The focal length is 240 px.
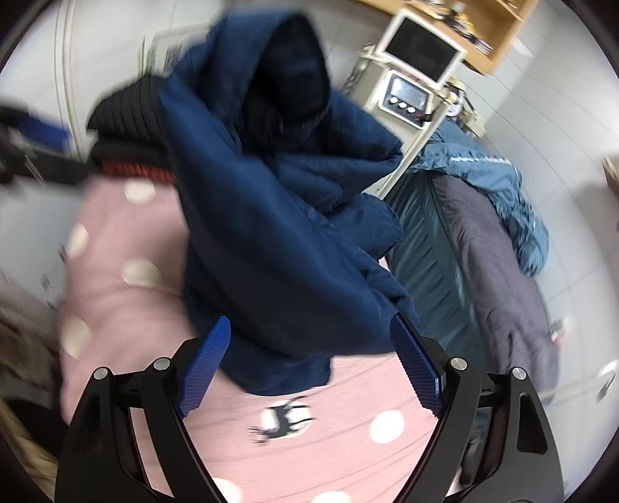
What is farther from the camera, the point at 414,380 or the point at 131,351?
the point at 131,351

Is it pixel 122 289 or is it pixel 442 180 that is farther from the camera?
pixel 442 180

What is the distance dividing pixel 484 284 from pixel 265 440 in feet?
2.721

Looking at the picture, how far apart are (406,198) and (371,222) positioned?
1.019 metres

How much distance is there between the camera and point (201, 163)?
102 mm

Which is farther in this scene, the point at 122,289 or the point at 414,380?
the point at 122,289

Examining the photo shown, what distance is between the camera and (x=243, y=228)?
0.380 ft

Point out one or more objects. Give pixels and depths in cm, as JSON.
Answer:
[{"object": "teal jacket", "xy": [495, 194], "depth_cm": 101.1}]

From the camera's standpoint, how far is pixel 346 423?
318 mm

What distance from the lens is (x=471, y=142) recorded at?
42.58 inches

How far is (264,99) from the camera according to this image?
0.605 ft

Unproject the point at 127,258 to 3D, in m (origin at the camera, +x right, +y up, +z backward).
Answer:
(-0.306, -0.011, -0.320)

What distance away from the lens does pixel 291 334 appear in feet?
0.612

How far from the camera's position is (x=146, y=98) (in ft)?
1.002

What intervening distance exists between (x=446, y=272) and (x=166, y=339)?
99.8 cm

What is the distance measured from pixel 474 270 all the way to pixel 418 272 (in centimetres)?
33.4

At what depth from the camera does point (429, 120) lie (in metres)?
0.752

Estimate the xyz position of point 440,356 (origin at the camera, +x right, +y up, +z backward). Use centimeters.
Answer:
(5.1, -4.0, -7.6)
